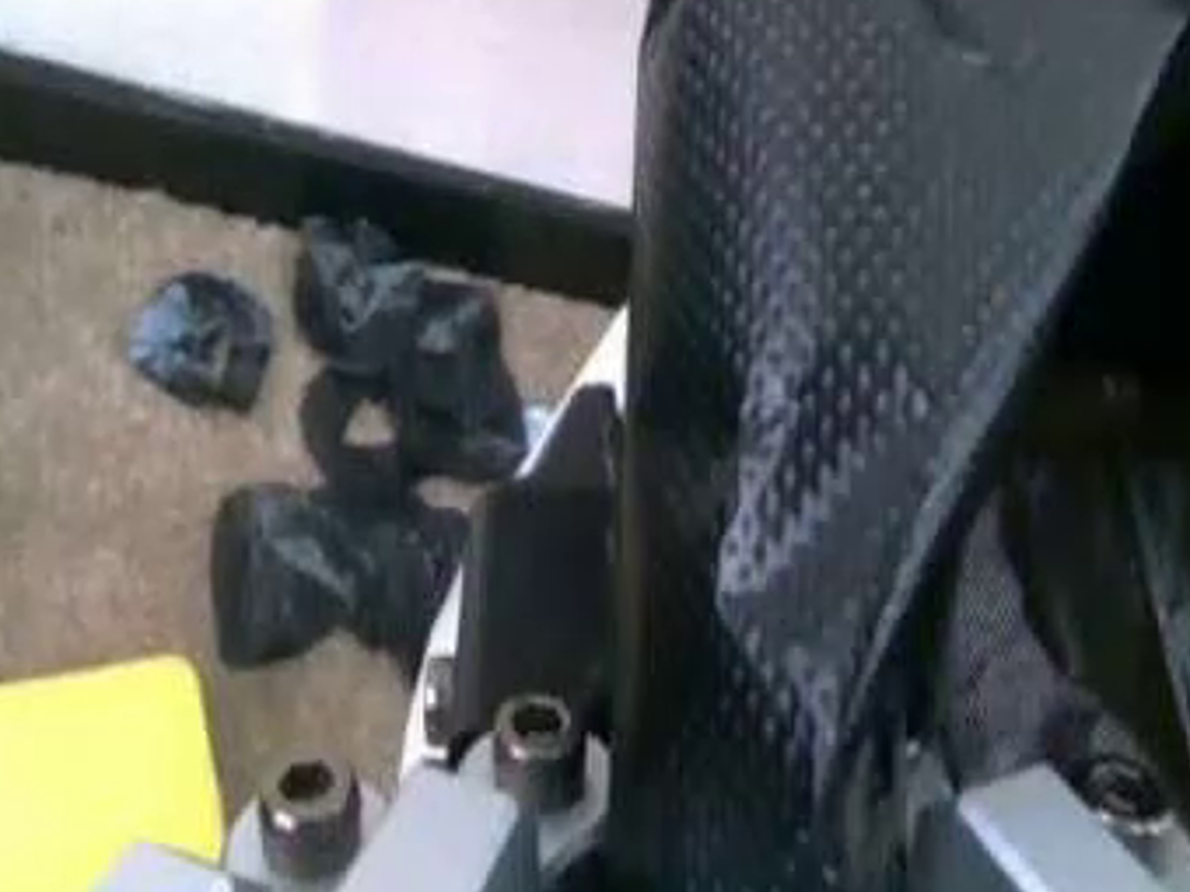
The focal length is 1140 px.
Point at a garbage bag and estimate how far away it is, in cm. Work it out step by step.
Position in the image: (204, 330)
Opposite edges: (137, 316), (266, 359)
Apparent size = sqrt((266 - 137)^2 + (359 - 316)^2) = 136 px
Actual size: about 6.0 cm
Depth = focal length * actual size / apparent size = 1140 * 6.0 / 136 = 50.3 cm
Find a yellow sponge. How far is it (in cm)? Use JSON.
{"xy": [19, 785], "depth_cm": 40.1}
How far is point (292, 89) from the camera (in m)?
0.511
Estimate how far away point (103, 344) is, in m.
0.506
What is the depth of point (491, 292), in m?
0.588
